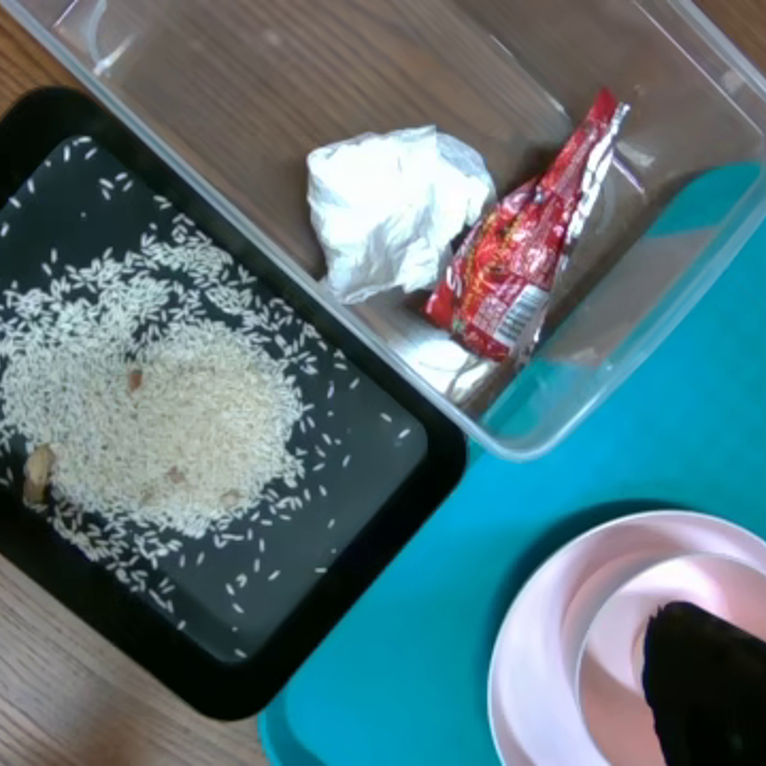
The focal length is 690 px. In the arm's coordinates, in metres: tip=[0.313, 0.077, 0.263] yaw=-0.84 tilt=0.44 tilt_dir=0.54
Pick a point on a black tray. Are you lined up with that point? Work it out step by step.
Black tray: at (224, 660)
Where the gripper would land: (273, 437)
Gap right in the image ≈ -0.025 m
Gap up in the image ≈ -0.119 m
Image right, in the arm's axes = (cos(yaw), sin(yaw)) = (cos(-0.84), sin(-0.84)) = (0.667, -0.745)
Image up, in the arm's axes = (-sin(yaw), cos(yaw)) = (0.745, 0.667)
Move = gap right × image right + gap up × image up = -0.025 × (0.667, -0.745) + (-0.119) × (0.745, 0.667) = (-0.105, -0.061) m
New position = tip + move = (0.313, 0.077) + (-0.105, -0.061) = (0.208, 0.016) m
Distance to move = √((-0.105)² + (-0.061)²) = 0.121 m
Lined up (within 0.02 m)? 0.121 ≥ 0.02, so no
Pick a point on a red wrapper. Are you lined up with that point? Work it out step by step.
Red wrapper: at (490, 298)
Where the gripper would land: (273, 437)
Gap right in the image ≈ 0.102 m
Gap up in the image ≈ 0.070 m
Image right, in the arm's axes = (cos(yaw), sin(yaw)) = (cos(-0.84), sin(-0.84)) = (0.667, -0.745)
Image up, in the arm's axes = (-sin(yaw), cos(yaw)) = (0.745, 0.667)
Move = gap right × image right + gap up × image up = 0.102 × (0.667, -0.745) + 0.070 × (0.745, 0.667) = (0.120, -0.029) m
New position = tip + move = (0.313, 0.077) + (0.120, -0.029) = (0.433, 0.048) m
Distance to move = √(0.120² + (-0.029)²) = 0.123 m
Lined up (within 0.02 m)? 0.123 ≥ 0.02, so no
